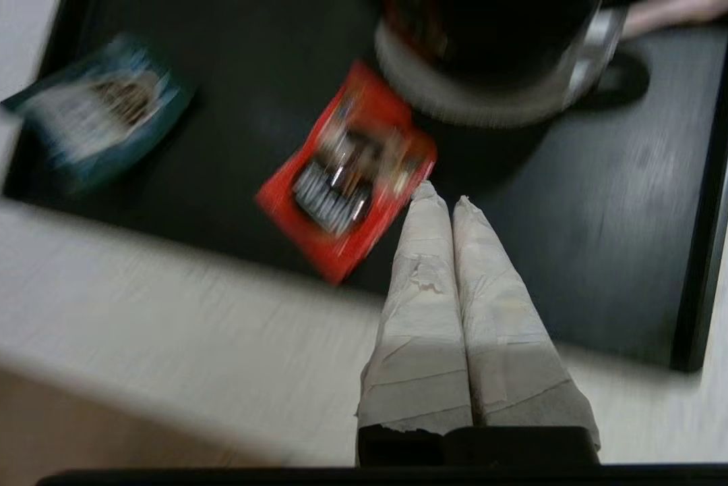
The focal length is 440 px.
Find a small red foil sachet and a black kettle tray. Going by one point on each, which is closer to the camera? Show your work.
Small red foil sachet: pixel (334, 196), depth ~ 19.6 cm
Black kettle tray: pixel (597, 186), depth ~ 17.1 cm
Comparison: 17.1 < 19.6
Closer: black kettle tray
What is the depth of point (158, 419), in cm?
22.1
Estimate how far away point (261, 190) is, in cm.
21.0
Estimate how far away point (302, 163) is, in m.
0.20
